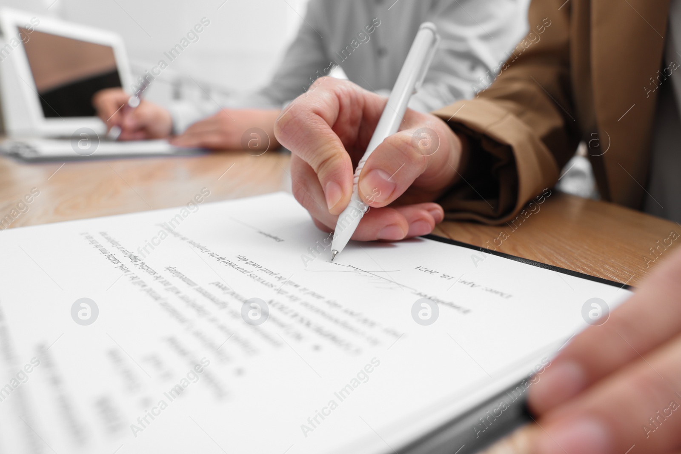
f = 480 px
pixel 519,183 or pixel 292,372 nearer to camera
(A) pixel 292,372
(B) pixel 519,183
A
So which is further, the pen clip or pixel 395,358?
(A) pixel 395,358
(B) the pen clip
B
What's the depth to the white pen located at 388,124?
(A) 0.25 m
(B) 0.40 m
A
